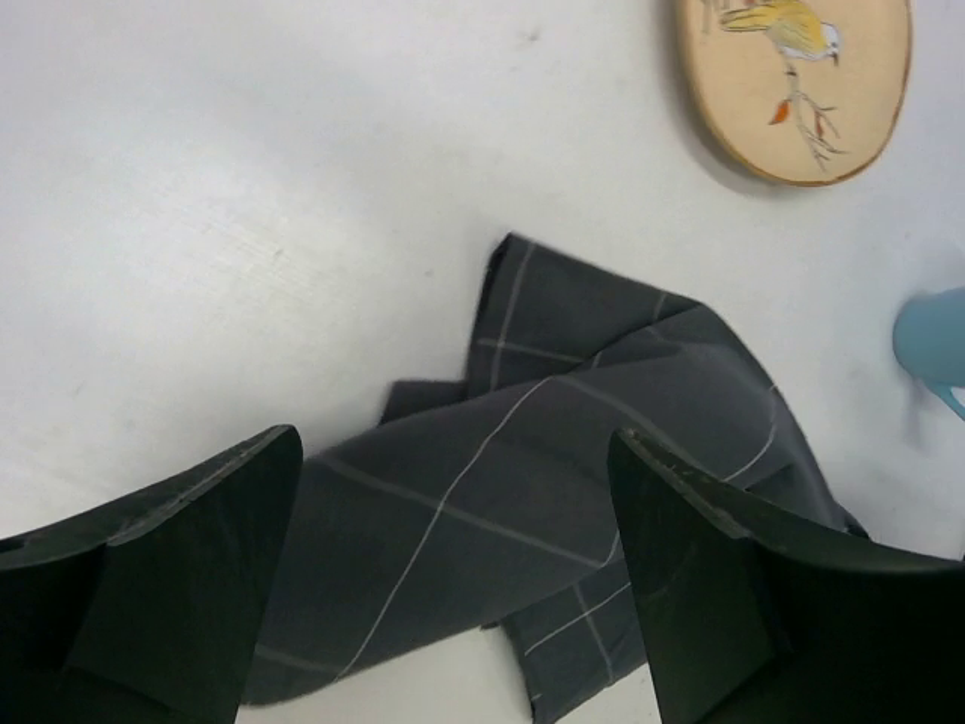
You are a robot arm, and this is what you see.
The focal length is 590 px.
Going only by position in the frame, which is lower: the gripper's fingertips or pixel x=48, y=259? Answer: the gripper's fingertips
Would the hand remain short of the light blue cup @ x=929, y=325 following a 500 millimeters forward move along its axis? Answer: no
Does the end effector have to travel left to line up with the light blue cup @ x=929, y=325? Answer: no
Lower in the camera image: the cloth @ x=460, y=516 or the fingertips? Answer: the cloth @ x=460, y=516
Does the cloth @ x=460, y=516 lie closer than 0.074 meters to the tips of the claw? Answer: no
